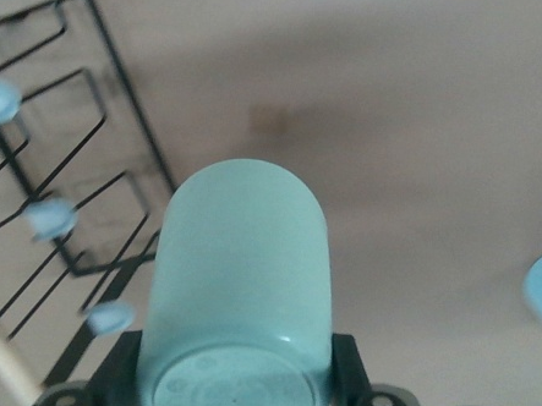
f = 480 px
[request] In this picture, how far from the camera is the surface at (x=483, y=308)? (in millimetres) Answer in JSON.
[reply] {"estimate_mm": 438}
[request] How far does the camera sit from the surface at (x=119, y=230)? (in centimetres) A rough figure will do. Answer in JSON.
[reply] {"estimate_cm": 43}
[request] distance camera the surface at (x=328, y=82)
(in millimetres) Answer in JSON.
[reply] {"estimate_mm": 358}
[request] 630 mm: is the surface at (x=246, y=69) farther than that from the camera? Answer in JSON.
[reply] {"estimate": false}
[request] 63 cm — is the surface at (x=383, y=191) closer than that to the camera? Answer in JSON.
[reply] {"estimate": true}
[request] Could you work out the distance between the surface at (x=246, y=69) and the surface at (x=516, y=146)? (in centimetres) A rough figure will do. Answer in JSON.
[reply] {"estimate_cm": 22}
